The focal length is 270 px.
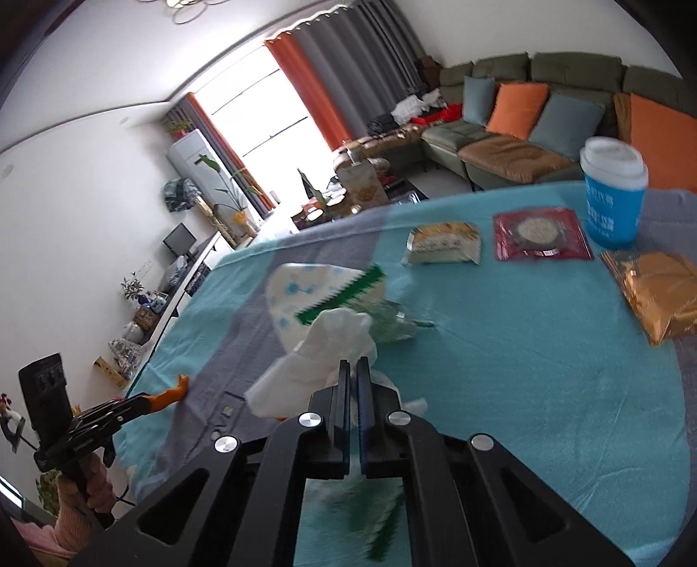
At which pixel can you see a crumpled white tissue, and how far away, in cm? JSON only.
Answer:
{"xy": [325, 353], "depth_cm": 13.0}

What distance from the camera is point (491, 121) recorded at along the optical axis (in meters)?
1.148

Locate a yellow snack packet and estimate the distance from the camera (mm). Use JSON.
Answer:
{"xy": [444, 244], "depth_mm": 191}

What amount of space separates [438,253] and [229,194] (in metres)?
3.202

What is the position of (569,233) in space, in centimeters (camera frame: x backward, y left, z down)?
(-14.4, -16.1, -5.1)

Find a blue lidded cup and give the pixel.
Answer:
[612,192]

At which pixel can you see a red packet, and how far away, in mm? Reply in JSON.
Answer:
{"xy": [540, 233], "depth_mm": 158}

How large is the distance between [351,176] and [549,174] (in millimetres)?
767

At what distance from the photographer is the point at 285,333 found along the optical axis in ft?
0.563

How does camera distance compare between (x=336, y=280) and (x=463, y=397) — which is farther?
(x=336, y=280)

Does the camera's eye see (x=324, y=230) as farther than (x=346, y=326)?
Yes

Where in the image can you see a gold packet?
[654, 288]

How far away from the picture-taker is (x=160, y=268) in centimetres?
200.5

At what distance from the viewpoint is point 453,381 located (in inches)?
5.21

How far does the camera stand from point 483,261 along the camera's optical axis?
17.5 centimetres

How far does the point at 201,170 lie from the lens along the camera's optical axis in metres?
2.474

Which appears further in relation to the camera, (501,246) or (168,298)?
(168,298)

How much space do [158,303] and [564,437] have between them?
2237mm

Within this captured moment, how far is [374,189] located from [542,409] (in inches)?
38.58

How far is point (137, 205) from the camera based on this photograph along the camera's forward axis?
6.124 ft

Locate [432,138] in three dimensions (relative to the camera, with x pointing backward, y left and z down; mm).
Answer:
(-1518, -555, -1121)

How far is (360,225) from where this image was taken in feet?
0.961
